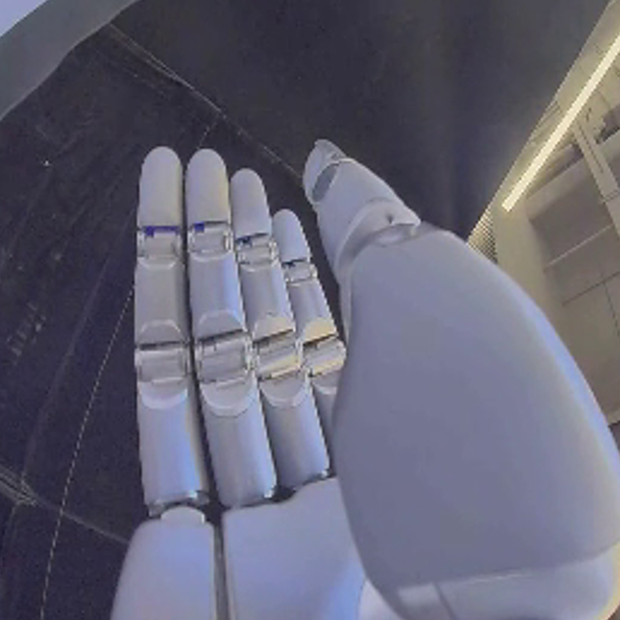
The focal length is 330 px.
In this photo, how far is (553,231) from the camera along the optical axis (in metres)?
2.34

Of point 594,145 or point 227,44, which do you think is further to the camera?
point 594,145

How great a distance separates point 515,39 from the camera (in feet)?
2.71

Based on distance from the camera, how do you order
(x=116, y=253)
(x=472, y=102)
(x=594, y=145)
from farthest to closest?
1. (x=594, y=145)
2. (x=472, y=102)
3. (x=116, y=253)

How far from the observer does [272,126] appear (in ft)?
3.10

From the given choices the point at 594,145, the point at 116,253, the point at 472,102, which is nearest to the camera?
the point at 116,253

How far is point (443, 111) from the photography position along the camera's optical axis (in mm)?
995

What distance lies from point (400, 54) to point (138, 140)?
78.3 cm

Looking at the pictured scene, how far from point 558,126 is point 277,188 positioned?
245.8 centimetres

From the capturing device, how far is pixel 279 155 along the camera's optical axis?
39.61 inches

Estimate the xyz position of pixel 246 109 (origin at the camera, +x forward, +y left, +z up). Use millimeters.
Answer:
(895, 206, 466)

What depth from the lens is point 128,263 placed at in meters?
0.71

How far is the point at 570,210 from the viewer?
86.45 inches

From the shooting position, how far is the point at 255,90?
866 millimetres

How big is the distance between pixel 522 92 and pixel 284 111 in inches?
36.30

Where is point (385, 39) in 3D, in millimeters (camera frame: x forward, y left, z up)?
(821, -198, 651)

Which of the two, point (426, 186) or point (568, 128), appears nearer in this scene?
point (426, 186)

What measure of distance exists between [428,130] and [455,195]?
0.992ft

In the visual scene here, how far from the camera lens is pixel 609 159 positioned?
195.9cm

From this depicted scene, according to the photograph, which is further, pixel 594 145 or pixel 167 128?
pixel 594 145

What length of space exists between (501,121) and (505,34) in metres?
0.29

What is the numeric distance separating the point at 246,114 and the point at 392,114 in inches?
18.97

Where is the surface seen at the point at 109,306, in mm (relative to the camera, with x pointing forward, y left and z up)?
(673, 451, -1)
